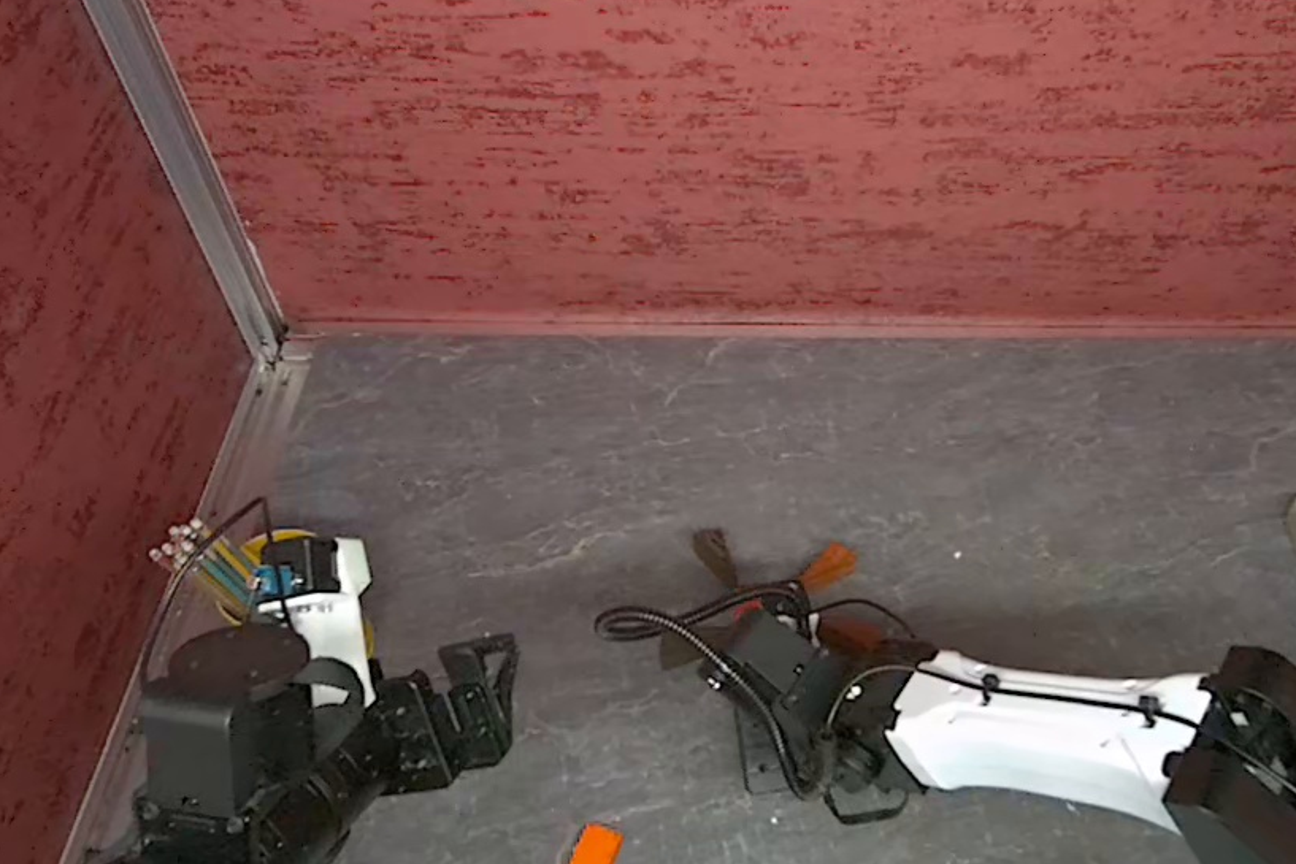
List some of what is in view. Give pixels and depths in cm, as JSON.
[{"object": "orange flat block", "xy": [592, 860], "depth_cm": 87.2}]
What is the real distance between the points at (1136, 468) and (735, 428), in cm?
39.8
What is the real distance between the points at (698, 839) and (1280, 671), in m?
0.507
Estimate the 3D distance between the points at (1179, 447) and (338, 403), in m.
0.852
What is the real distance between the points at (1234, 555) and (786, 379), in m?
0.466
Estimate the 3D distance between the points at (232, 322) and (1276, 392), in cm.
109.8
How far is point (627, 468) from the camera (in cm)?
112.3
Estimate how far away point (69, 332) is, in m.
0.926
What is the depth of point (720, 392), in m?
1.183
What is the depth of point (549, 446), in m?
1.142
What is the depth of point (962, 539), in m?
1.071
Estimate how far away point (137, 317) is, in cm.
102.6
